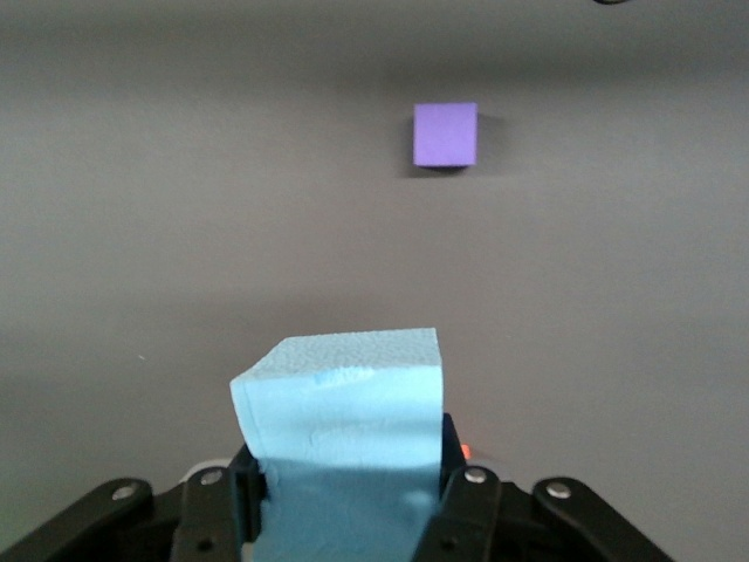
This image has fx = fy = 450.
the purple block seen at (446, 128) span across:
6.2cm
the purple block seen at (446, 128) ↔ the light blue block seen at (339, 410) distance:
39.5cm
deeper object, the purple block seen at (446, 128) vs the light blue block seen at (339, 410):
The purple block
